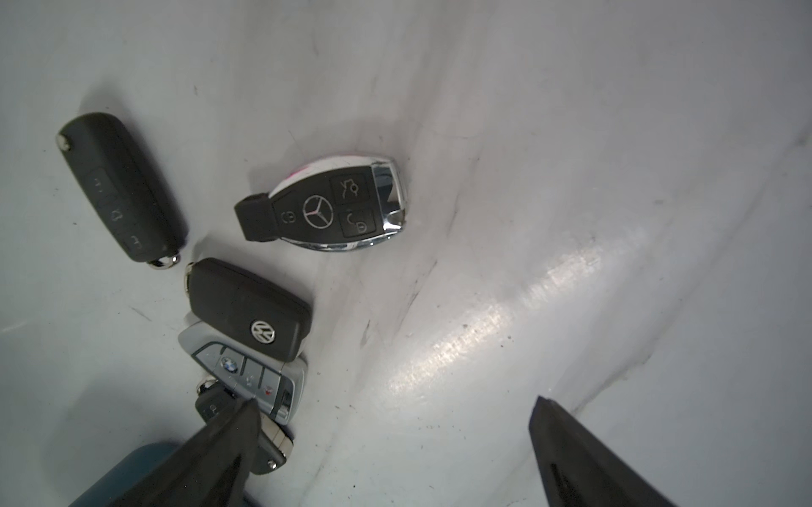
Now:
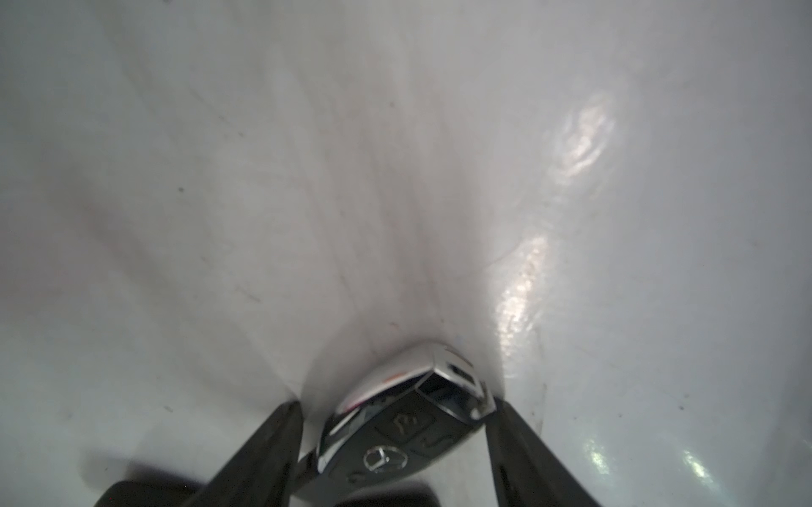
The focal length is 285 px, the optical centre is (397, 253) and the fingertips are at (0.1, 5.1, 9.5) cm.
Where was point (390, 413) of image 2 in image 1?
[347, 173]
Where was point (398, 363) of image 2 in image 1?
[369, 156]
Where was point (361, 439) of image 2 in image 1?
[315, 183]
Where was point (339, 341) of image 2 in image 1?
[342, 125]
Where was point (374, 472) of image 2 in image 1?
[305, 219]
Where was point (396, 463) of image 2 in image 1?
[322, 220]
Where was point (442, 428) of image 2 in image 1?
[367, 211]
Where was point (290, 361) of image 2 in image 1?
[303, 116]
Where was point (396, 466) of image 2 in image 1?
[320, 223]
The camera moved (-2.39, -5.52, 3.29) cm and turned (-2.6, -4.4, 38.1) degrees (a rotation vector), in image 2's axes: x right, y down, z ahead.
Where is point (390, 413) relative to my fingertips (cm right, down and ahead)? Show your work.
Match in image 1: (347, 173)
Lens distortion: small
Without the rotation = (347, 173) rotated by (2.6, 4.4, -38.1) degrees = (325, 202)
Shift in y = 202 − 413 = -211 px
Pixels from centre = 202 − 253 = -51 px
Depth = (focal length × move down − pixels from centre × move ahead) ÷ shift = (285 × (-5.52) − (-51) × 3.29) ÷ (-211) = (-1573.2 − (-167.79)) ÷ (-211) = -1405.41 ÷ (-211) = 6.7 cm
Right of the camera ≈ -0.1 cm
Down from the camera ≈ 3.5 cm
Offset = (right, down, depth) − fingertips = (-0.1, 3.5, 6.7) − (0.1, 5.1, 9.5) = (-0.2, -1.6, -2.8) cm
Would closing now pinch that exact spot? no
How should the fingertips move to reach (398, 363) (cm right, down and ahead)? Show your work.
Match in image 1: (369, 156)
Lens distortion: small
Without the rotation = (369, 156) rotated by (2.6, 4.4, -38.1) degrees = (331, 175)
Shift in y = 175 − 363 = -188 px
Pixels from centre = 175 − 253 = -78 px
Depth = (focal length × move down − pixels from centre × move ahead) ÷ shift = (285 × (-5.52) − (-78) × 3.29) ÷ (-188) = (-1573.2 − (-256.62)) ÷ (-188) = -1316.58 ÷ (-188) = 7.0 cm
Right of the camera ≈ 0.0 cm
Down from the camera ≈ 2.5 cm
Offset = (right, down, depth) − fingertips = (0.0, 2.5, 7.0) − (0.1, 5.1, 9.5) = (-0.1, -2.6, -2.5) cm
Would closing now pinch that exact spot? no
